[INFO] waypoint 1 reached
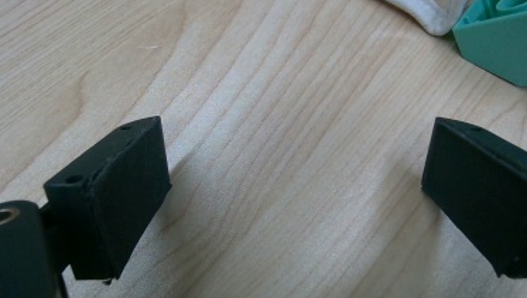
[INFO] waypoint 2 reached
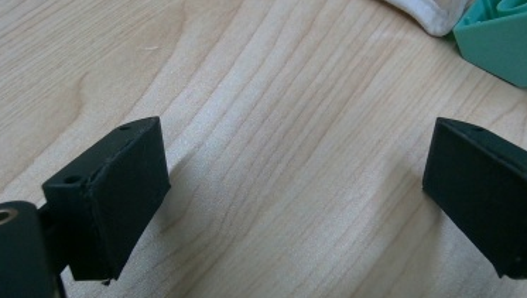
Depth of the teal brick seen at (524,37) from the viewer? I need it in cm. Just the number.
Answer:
9.7
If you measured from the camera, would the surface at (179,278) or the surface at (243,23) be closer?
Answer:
surface at (179,278)
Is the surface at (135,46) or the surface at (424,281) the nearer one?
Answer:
surface at (424,281)
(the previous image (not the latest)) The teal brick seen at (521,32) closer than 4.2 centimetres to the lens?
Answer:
Nope.
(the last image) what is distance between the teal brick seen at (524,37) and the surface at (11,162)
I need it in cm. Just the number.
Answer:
17.7
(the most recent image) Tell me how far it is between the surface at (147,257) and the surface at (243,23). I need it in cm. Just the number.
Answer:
9.5
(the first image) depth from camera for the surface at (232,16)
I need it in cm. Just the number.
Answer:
12.8
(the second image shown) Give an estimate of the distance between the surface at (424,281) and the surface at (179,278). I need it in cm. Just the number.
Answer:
7.3
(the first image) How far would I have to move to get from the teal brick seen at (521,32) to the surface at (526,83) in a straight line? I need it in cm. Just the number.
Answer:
2.1
